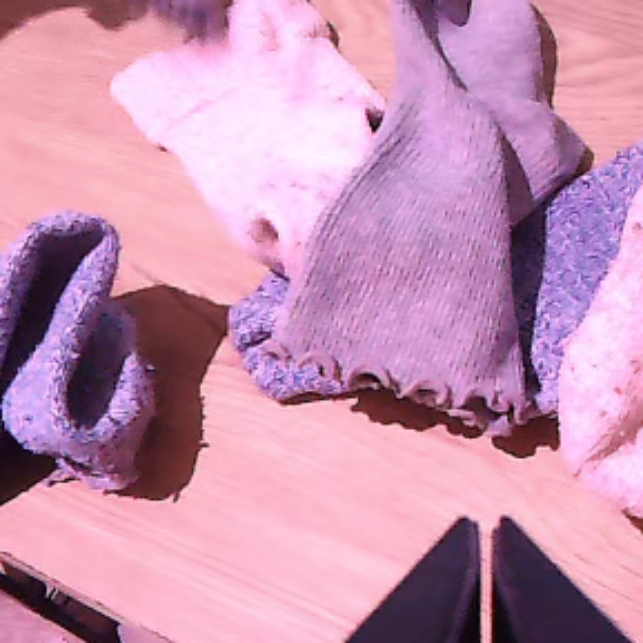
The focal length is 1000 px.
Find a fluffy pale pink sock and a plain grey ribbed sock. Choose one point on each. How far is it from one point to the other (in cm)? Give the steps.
Fluffy pale pink sock: pixel (268, 119), depth ≈ 42.7 cm
Plain grey ribbed sock: pixel (401, 297), depth ≈ 31.2 cm
Offset across the image ≈ 10.3 cm
Depth offset = 42.7 - 31.2 = 11.5 cm
Straight-line distance = √(offset across the image² + depth offset²) = √(10.3² + 11.5²) = 15.4 cm
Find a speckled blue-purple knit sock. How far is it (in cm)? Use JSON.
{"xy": [566, 243], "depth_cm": 36.0}
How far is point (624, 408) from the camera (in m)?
0.27
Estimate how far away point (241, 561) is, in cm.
32.3
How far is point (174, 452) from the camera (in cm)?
35.3
